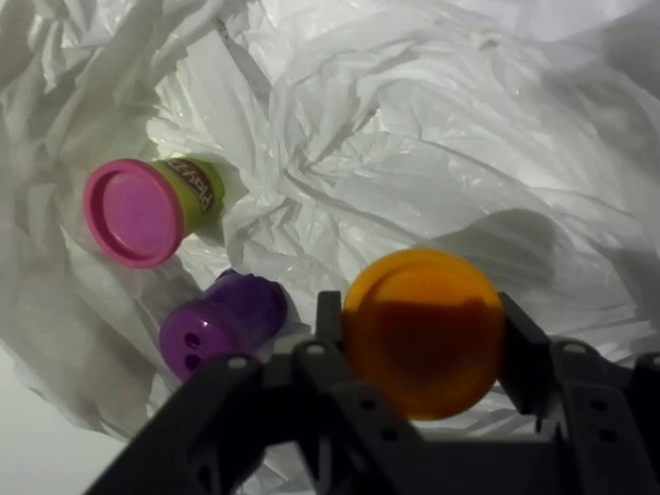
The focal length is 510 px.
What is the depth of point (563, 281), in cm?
21.8
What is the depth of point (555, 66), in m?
0.186
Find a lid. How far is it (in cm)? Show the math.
Pixel: (423, 278)
Edge pixels: (361, 273), (491, 386)
Apparent size = √((491 − 361)² + (386 − 273)²) = 172 px
True size ≈ 5.0 cm
Distance from the camera = focal length × true size / apparent size = 510 × 5.0 / 172 = 14.8 cm
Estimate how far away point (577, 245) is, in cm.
21.2
